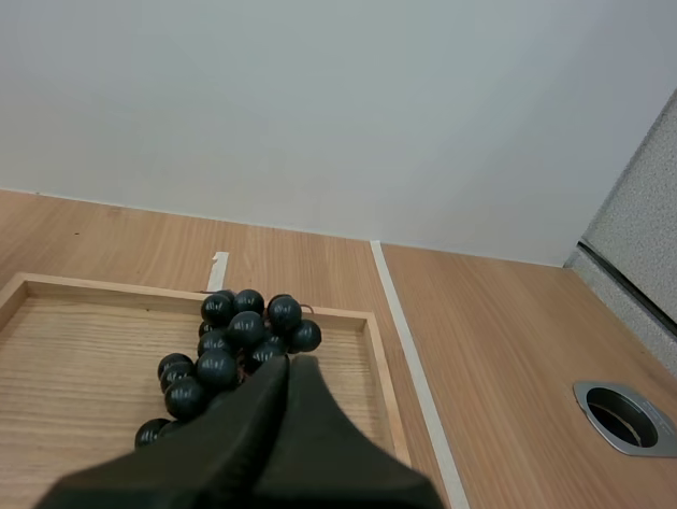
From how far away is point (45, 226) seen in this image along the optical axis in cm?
37.4

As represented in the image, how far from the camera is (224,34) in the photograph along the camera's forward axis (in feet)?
1.149

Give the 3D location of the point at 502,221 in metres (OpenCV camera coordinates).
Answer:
(0.193, -0.039, 0.488)

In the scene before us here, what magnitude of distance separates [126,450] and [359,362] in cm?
16.1

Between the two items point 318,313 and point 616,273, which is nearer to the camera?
point 318,313

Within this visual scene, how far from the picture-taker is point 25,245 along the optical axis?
13.66 inches

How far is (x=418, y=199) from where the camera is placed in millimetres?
460

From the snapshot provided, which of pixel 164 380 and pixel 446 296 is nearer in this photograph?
pixel 164 380

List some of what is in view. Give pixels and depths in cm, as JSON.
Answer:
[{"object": "wooden tray", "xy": [80, 353], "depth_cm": 26.4}]

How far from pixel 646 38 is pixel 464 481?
422 mm

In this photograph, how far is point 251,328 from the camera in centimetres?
24.3

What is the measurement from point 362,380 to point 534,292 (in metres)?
0.276

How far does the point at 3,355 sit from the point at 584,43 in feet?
1.701

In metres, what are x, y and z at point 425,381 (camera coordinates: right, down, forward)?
(0.068, 0.099, 0.323)

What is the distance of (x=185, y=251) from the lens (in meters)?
0.391

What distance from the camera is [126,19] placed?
33.7cm

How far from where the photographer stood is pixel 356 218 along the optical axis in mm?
467

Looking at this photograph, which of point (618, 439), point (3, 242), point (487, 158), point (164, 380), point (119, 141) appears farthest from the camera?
point (487, 158)
